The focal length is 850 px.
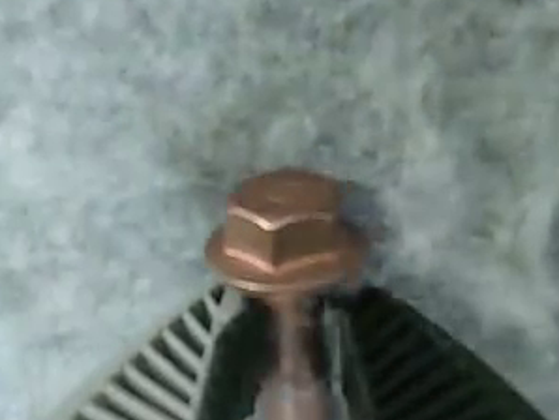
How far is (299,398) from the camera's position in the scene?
0.117 m

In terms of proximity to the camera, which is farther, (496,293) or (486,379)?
(496,293)

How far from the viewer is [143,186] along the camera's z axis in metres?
0.118

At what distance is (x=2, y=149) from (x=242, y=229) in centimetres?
3.5

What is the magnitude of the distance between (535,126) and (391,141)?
20 millimetres

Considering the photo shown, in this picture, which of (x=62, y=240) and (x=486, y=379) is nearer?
(x=486, y=379)

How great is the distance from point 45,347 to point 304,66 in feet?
0.187

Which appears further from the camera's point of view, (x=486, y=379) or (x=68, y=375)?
(x=68, y=375)

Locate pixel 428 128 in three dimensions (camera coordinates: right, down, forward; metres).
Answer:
(0.020, -0.011, 0.112)

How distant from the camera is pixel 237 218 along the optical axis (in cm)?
10.8

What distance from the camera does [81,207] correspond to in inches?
4.71

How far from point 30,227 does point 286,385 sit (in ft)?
0.136

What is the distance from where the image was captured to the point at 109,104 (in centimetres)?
11.4

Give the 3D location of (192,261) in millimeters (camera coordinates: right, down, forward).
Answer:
(-12, 7, 122)

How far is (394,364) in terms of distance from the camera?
104 millimetres

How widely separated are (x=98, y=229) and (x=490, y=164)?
0.055 metres

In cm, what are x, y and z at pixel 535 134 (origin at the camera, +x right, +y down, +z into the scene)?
(3.5, -1.0, 11.1)

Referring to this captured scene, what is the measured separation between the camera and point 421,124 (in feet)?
0.367

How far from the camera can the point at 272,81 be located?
11.1 centimetres

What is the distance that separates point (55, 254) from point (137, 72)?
2.9cm

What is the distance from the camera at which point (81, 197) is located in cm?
11.9
